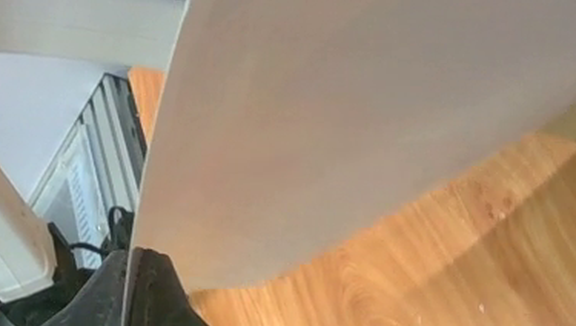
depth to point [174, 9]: 38 cm
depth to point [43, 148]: 86 cm
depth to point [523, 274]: 37 cm
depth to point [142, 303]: 11 cm
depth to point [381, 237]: 44 cm
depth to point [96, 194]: 75 cm
